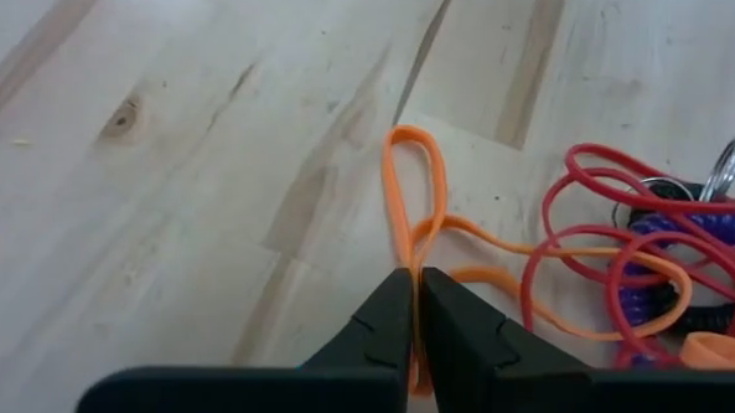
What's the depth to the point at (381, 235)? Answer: Approx. 12.5 centimeters
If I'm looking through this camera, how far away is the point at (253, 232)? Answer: Approx. 12.4 centimeters
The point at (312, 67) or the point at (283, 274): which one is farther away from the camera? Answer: The point at (312, 67)
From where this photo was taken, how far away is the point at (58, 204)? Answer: Approx. 12.4 centimeters
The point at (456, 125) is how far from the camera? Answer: Approx. 14.0 centimeters
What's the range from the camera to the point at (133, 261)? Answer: Approx. 11.9 centimeters
